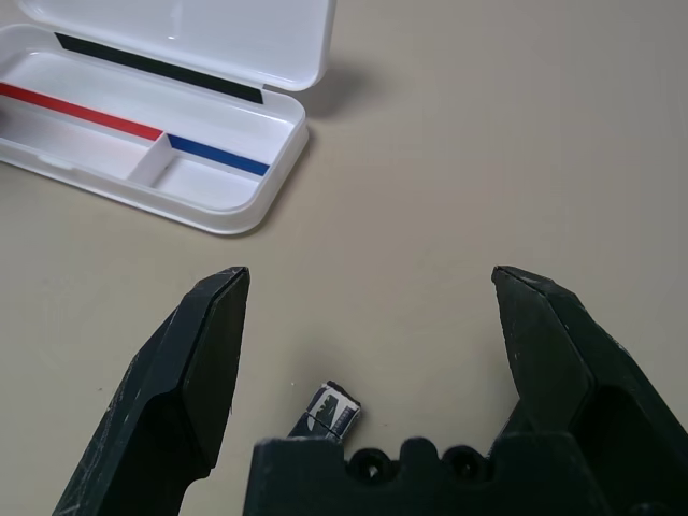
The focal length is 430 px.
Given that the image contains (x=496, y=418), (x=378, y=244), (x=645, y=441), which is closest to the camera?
(x=645, y=441)

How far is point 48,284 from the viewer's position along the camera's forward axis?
0.178m

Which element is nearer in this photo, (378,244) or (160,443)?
(160,443)

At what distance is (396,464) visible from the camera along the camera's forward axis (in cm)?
6.1

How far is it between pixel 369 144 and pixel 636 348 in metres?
0.158

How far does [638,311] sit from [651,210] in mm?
67

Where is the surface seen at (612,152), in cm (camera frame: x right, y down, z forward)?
(16.0, -6.1, 24.1)

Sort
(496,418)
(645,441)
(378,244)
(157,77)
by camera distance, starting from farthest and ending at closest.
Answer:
(157,77) → (378,244) → (496,418) → (645,441)

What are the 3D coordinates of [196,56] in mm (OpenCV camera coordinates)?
(-77, -110, 229)

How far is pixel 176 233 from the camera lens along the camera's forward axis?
192 millimetres

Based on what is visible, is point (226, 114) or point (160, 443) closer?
point (160, 443)

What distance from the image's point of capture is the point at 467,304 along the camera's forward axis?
181 mm

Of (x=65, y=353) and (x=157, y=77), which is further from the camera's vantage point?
(x=157, y=77)

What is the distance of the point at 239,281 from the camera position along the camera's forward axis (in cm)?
10.7

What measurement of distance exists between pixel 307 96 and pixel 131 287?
148 millimetres

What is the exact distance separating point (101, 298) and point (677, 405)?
235mm

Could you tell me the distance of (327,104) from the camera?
24.7 centimetres

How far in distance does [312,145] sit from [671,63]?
0.889ft

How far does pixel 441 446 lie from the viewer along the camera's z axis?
14.9cm

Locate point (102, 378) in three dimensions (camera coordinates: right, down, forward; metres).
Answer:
(-0.089, 0.046, 0.159)

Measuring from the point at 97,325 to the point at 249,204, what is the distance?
0.080 m

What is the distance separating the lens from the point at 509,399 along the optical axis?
0.159 meters

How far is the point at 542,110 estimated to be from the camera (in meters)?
0.257
